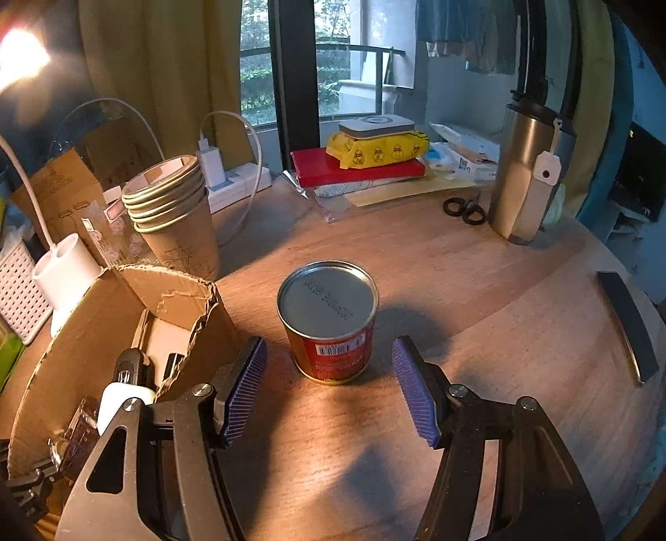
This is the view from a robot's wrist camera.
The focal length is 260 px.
* **camera depth of the spot at x=345, y=72:** 1849 mm
* **nearer the camera, the spot at x=249, y=468 or the spot at x=515, y=305:** the spot at x=249, y=468
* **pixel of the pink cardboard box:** no pink cardboard box in view
* **farther-by the spot at x=371, y=243 vs the red tin can at pixel x=329, y=321:** 135 mm
* **range the spot at x=142, y=233 to the steel tumbler at pixel x=529, y=175:** 358 mm
